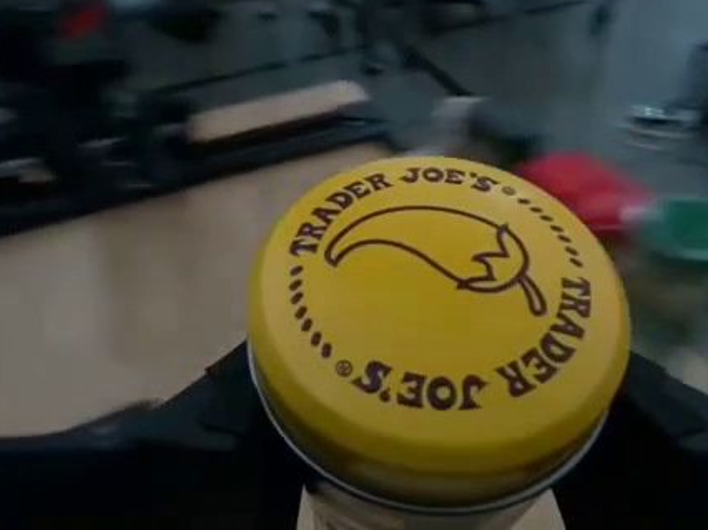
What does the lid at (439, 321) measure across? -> 4.6 centimetres
